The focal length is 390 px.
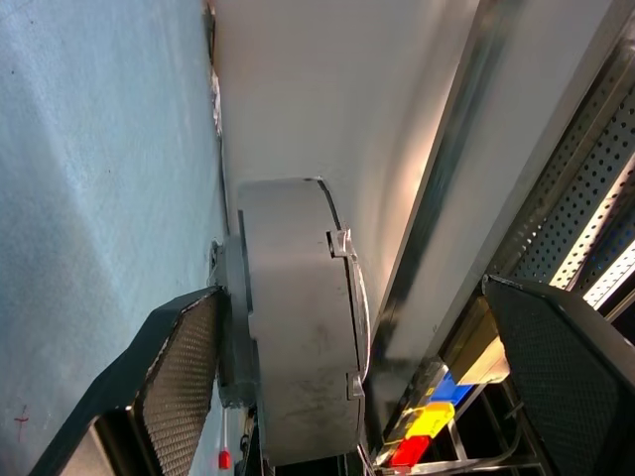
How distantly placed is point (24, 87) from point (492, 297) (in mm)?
167

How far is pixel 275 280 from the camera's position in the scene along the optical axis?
92 mm

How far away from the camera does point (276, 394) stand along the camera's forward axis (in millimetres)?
92

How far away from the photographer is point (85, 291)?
0.583ft

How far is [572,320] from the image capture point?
7.2 centimetres

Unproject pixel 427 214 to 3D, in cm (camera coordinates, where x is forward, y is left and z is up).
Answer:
(87.9, -24.2, 6.1)

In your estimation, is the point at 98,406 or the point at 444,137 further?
the point at 444,137

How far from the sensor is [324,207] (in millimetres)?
106

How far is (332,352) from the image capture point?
92mm

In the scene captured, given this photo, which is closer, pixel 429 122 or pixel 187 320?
pixel 187 320

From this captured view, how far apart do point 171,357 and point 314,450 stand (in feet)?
0.170

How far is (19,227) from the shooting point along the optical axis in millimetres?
127

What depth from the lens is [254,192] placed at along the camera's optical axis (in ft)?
0.368

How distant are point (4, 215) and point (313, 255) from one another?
0.099m

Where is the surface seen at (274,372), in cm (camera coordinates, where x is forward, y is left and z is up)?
(9.1, 1.0, -3.0)

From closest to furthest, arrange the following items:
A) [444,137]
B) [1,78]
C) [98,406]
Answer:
[98,406], [1,78], [444,137]

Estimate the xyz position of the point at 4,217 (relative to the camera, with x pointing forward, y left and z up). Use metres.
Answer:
(0.119, 0.097, 0.008)

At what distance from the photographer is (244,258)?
97mm

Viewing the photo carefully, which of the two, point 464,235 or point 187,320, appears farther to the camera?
point 464,235

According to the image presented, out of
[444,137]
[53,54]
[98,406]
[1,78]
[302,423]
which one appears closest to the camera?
[98,406]

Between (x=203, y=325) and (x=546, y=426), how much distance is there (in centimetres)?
7.5

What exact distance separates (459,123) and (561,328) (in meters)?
0.794
